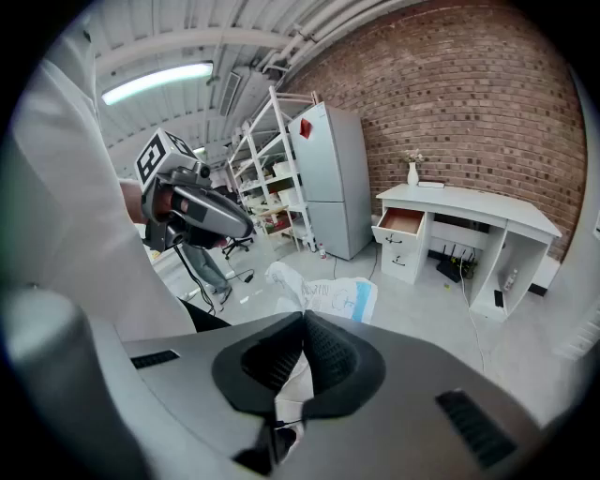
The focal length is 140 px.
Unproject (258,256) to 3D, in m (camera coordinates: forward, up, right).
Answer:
(2.329, -0.285, -0.729)

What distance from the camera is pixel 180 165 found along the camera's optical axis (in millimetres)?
153

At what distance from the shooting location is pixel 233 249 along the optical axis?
9.224 feet

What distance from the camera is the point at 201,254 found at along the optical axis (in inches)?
54.88

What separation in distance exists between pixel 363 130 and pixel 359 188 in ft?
2.39

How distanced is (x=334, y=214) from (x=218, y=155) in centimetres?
626.4

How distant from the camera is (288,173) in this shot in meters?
1.66

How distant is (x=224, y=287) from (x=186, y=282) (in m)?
1.34

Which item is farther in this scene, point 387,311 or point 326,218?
point 326,218

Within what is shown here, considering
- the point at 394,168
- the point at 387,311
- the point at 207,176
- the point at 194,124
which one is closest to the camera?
the point at 207,176

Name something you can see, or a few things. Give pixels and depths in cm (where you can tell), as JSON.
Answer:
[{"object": "tall grey fridge", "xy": [328, 178], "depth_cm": 129.9}, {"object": "crumpled white-and-blue bag", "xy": [328, 295]}, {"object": "white desk", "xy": [469, 211]}]

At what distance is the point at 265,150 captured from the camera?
1814 mm

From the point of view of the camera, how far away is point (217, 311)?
4.567 ft

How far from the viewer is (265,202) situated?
3.12 meters

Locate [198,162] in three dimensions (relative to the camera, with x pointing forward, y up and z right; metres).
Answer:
(0.170, 0.115, -0.154)

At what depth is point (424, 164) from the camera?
1.03 meters

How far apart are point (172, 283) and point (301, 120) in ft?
11.38

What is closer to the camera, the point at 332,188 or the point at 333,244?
the point at 332,188
